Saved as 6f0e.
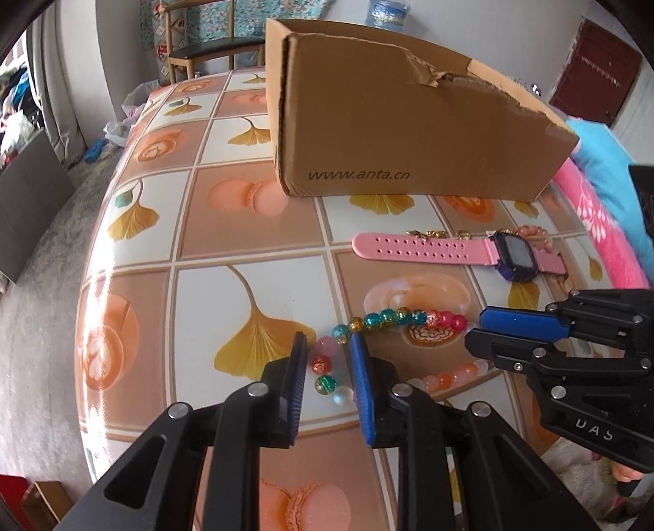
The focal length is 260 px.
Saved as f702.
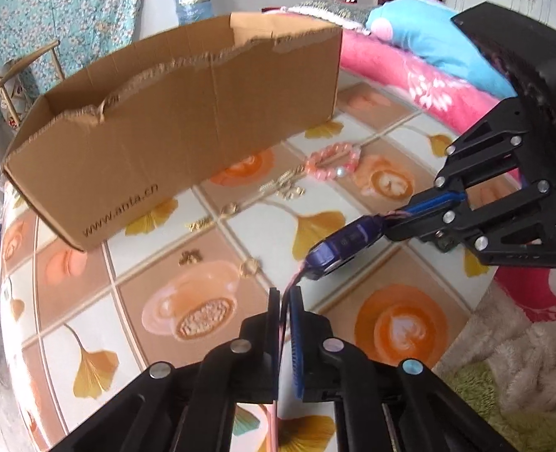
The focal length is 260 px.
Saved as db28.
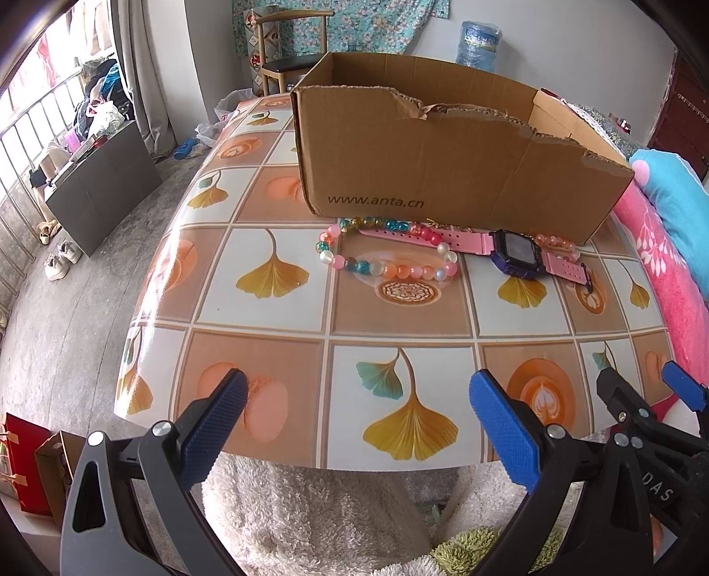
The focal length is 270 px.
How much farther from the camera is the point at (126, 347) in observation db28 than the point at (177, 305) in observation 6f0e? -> 29 mm.
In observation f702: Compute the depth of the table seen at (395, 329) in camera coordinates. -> 136 mm.
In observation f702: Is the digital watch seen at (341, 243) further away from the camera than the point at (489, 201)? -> No.
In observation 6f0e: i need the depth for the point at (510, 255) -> 160 mm.
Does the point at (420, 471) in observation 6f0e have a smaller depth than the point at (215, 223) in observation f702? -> Yes.
